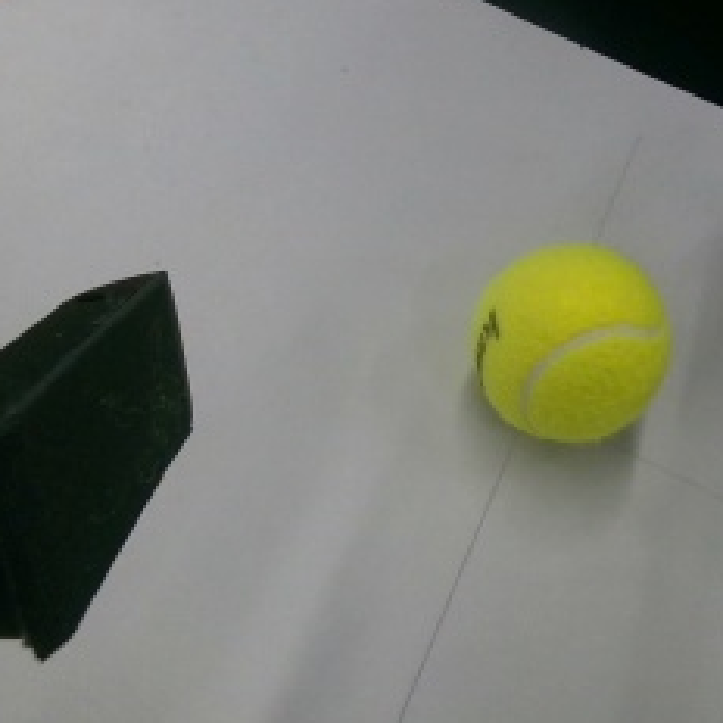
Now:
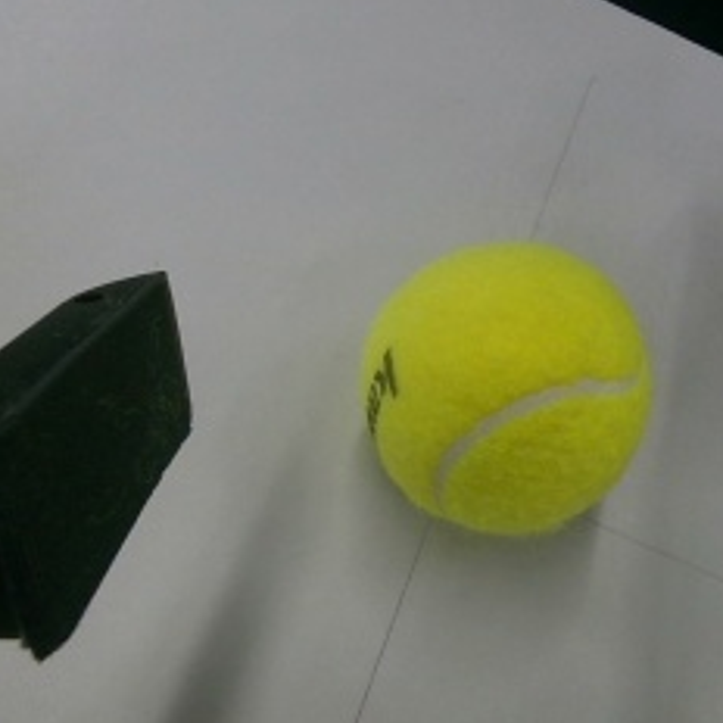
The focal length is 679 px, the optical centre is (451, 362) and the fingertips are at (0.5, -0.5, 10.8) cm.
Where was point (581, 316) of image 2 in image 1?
[619, 285]
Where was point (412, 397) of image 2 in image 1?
[509, 336]
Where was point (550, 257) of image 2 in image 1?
[601, 252]
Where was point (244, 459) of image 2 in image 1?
[385, 396]
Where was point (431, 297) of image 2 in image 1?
[521, 275]
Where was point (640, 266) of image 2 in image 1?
[672, 278]
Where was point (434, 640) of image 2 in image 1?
[517, 520]
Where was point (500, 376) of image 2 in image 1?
[566, 320]
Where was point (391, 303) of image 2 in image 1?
[493, 282]
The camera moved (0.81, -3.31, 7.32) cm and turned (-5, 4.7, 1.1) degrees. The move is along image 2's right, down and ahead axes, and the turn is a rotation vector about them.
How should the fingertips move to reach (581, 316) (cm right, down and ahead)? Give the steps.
In image 1: (619, 285)
Lens distortion: small
Without the rotation = (619, 285) rotated by (5, -4.7, -1.1) degrees = (561, 223)
Parallax in y = 223 - 316 = -93 px
Pixels from centre = 223 - 362 = -139 px
Depth = (focal length * move down - pixels from centre * move ahead) / parallax = (679 * (-3.31) - (-139) * 7.32) / (-93) = (-2247.49 - (-1017.48)) / (-93) = -1230.01 / (-93) = 13.2 cm
Right of the camera = (x - centre x) * depth / focal length = (581 - 451) * 13.2 / 679 = 2.5 cm
Down from the camera = (y - centre y) * depth / focal length = (316 - 362) * 13.2 / 679 = -0.9 cm
Offset = (right, down, depth) - fingertips = (2.5, -0.9, 13.2) - (0.5, -0.5, 10.8) = (2.0, -0.4, 2.4) cm
Would closing now pinch that exact spot? no
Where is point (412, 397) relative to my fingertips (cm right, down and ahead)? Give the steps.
In image 1: (509, 336)
Lens distortion: small
Without the rotation = (509, 336) rotated by (5, -4.7, -1.1) degrees = (452, 276)
Parallax in y = 276 - 397 = -121 px
Pixels from centre = 276 - 362 = -86 px
Depth = (focal length * move down - pixels from centre * move ahead) / parallax = (679 * (-3.31) - (-86) * 7.32) / (-121) = (-2247.49 - (-629.52)) / (-121) = -1617.97 / (-121) = 13.4 cm
Right of the camera = (x - centre x) * depth / focal length = (412 - 451) * 13.4 / 679 = -0.8 cm
Down from the camera = (y - centre y) * depth / focal length = (397 - 362) * 13.4 / 679 = 0.7 cm
Offset = (right, down, depth) - fingertips = (-0.8, 0.7, 13.4) - (0.5, -0.5, 10.8) = (-1.3, 1.2, 2.6) cm
Would closing now pinch that exact spot? no
